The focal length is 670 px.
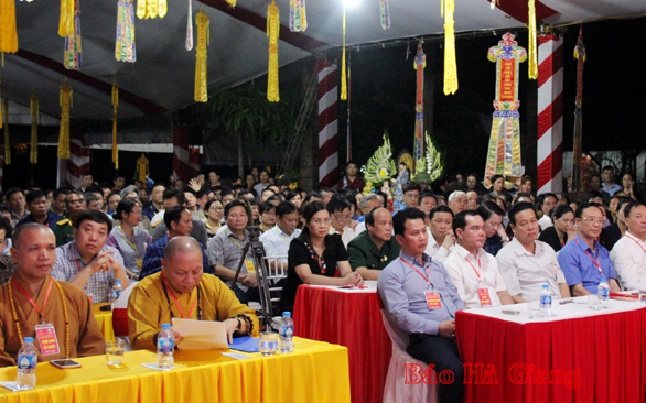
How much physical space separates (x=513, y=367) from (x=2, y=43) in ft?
12.6

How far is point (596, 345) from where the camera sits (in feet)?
9.95

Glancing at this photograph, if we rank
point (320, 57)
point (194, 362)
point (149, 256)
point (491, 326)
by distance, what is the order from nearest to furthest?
point (194, 362)
point (491, 326)
point (149, 256)
point (320, 57)

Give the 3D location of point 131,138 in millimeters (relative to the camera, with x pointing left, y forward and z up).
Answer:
(3824, 13438, 1267)

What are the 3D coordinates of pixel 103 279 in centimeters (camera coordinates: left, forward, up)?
(122, 373, -43)

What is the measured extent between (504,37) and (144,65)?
5424 millimetres

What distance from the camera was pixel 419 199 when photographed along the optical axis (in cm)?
646

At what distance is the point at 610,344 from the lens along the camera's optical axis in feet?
10.1

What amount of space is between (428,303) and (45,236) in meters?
1.77

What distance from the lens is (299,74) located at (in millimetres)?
13743

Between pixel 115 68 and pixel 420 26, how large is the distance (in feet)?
16.0

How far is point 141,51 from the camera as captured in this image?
983cm

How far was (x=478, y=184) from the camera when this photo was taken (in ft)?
30.6

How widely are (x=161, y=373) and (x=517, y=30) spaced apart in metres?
7.44

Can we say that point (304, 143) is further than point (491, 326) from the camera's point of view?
Yes

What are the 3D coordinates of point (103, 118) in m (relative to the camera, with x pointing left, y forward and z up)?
(4.54, 13.86, 1.72)

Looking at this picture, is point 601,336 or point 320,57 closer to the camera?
point 601,336

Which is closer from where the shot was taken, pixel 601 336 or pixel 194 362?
pixel 194 362

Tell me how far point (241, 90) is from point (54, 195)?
238 inches

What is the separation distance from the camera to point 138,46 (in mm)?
9616

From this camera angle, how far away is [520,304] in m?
3.36

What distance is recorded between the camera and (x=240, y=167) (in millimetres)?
12663

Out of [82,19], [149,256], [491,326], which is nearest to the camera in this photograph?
[491,326]
